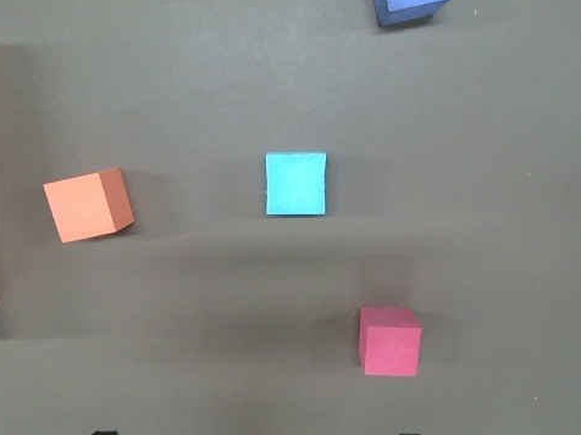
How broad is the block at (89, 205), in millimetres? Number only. 79
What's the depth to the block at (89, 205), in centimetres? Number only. 47.4
